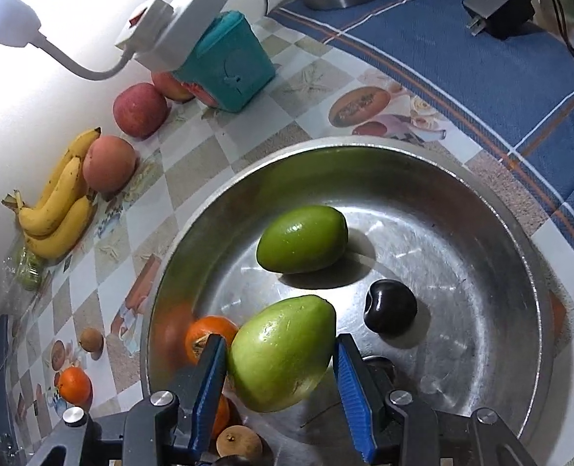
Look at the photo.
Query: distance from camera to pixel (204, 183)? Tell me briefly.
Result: About 25.5 centimetres from the camera.
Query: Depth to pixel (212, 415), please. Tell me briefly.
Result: Roughly 7.9 centimetres from the viewpoint.
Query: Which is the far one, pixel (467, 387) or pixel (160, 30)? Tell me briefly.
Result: Pixel (160, 30), I'd say.
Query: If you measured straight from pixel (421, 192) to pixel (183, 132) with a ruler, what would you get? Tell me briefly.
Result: 26.8 centimetres or so.
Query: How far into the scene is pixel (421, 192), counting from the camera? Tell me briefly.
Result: The camera is 15.1 centimetres from pixel (421, 192).
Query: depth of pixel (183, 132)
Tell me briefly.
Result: Looks like 31.5 centimetres.
